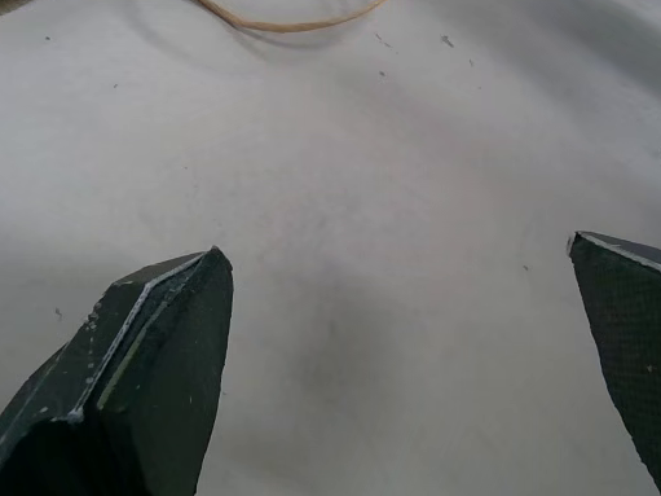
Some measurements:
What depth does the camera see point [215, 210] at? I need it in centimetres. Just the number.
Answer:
14
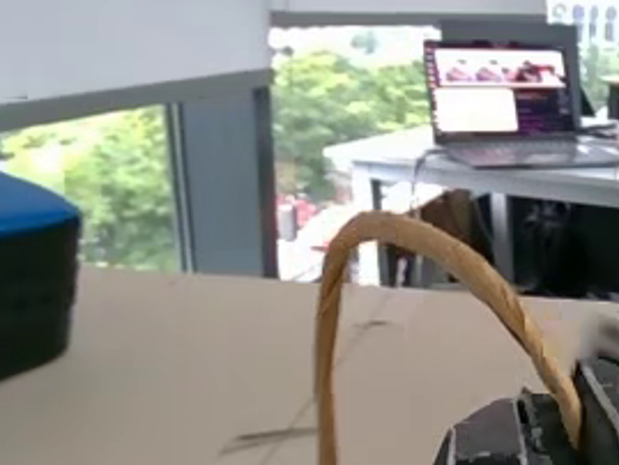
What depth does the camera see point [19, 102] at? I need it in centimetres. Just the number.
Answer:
112
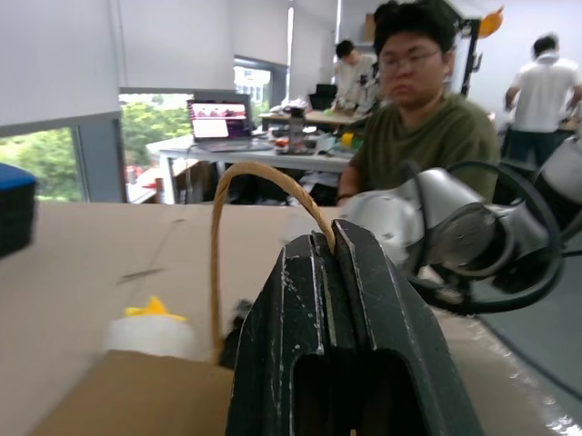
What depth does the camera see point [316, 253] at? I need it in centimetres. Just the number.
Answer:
8
